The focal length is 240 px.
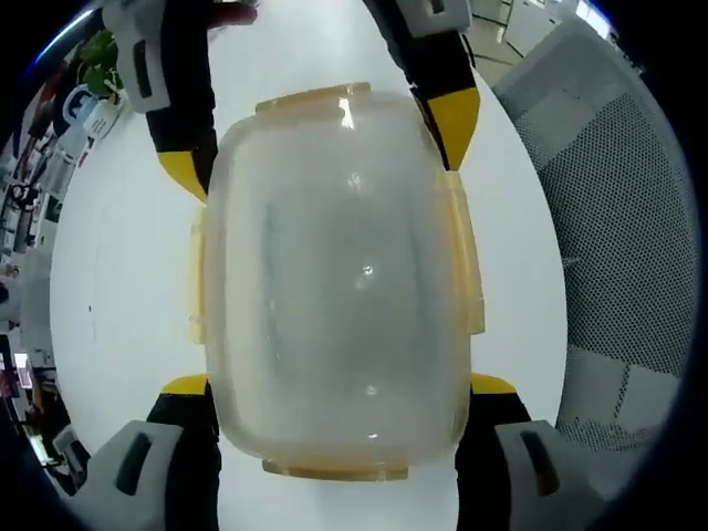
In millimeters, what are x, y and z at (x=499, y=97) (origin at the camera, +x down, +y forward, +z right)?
(-190, 168, 169)

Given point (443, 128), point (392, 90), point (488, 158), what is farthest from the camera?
point (392, 90)

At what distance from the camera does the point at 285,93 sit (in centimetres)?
19.7

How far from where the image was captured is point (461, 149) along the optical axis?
0.082m

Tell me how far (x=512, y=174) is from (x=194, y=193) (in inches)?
9.05

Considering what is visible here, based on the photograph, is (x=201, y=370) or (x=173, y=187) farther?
(x=173, y=187)

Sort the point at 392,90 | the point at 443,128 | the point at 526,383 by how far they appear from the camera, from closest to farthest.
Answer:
the point at 443,128 → the point at 526,383 → the point at 392,90

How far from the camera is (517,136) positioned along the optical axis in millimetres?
155

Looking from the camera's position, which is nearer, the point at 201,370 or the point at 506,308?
the point at 506,308

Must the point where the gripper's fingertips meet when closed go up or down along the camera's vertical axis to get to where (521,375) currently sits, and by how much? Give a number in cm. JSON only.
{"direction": "down", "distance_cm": 3.2}

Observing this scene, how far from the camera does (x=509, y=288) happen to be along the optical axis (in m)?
0.140

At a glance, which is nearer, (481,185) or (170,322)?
(481,185)

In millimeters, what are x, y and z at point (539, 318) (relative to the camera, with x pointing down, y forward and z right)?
(39, 132, 146)

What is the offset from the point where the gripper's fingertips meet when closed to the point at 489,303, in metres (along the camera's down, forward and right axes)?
(-0.025, 0.016, 0.101)

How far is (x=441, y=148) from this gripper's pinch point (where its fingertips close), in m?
0.116

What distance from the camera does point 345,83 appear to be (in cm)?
18.9

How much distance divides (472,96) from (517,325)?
151mm

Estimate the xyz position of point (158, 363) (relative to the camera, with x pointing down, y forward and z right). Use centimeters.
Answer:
(10.2, 17.1, -20.1)

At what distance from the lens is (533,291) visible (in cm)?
13.6

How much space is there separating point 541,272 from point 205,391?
223mm

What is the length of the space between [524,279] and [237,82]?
0.397 meters

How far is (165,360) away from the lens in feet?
0.559

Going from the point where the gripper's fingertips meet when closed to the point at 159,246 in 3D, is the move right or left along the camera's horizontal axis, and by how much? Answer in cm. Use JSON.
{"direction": "left", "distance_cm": 20.0}

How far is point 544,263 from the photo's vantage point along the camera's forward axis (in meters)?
0.137

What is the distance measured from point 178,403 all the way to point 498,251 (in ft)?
0.664

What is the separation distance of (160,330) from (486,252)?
0.300 meters

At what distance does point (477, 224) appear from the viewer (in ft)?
0.491
